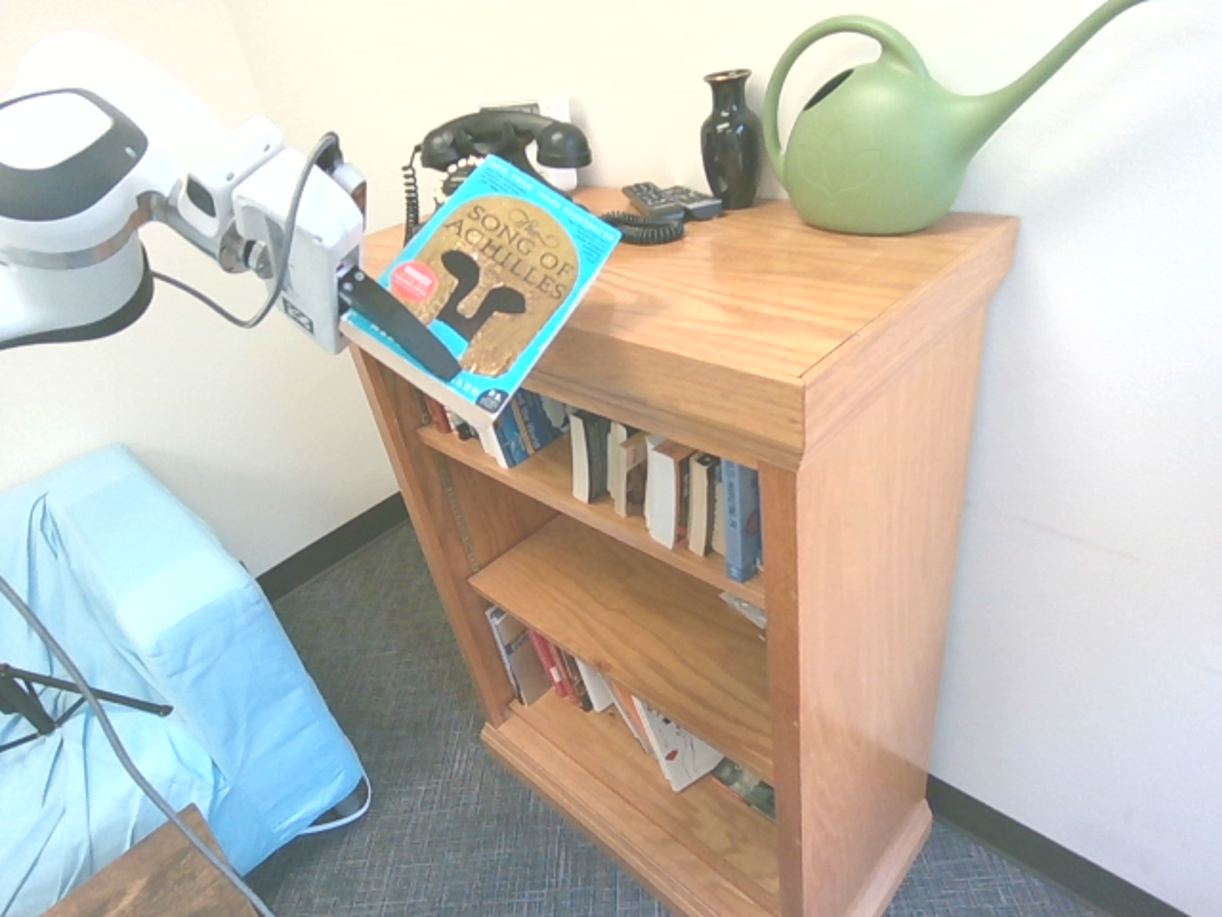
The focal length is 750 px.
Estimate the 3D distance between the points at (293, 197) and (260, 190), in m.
0.020
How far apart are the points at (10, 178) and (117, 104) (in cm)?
9.3
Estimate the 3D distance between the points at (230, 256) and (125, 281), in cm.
7.9
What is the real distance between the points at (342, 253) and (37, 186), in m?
0.176
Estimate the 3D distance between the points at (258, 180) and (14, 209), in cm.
14.4
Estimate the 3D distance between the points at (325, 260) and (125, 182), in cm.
13.8
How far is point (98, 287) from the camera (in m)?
0.533
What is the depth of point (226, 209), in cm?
50.1
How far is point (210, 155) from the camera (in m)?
0.472
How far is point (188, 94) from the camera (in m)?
0.534
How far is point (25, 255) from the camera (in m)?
0.484
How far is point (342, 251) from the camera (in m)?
0.531
